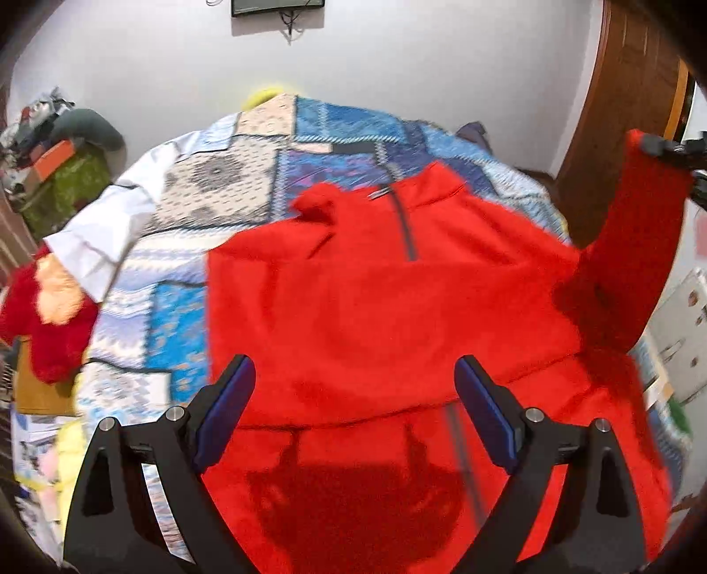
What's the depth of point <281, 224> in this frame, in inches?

13.0in.

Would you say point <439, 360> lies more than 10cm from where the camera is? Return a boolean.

true

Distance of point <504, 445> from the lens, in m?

It's about 0.061m away.

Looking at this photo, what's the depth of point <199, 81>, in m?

About 0.855m from the camera.

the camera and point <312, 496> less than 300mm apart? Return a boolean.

true

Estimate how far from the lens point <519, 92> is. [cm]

About 116.1cm.

